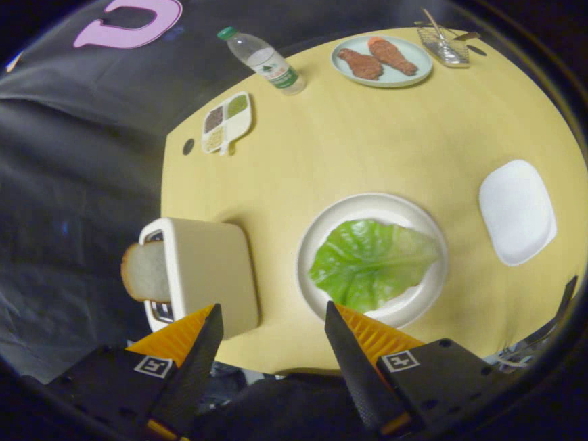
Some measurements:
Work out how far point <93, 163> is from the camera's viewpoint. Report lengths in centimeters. 51.3 centimeters
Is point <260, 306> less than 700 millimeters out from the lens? Yes
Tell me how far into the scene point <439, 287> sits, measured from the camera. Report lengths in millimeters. 227 millimeters
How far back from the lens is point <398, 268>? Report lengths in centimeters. 26.0 centimeters
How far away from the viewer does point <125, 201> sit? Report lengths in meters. 0.634 meters
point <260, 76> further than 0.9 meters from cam No
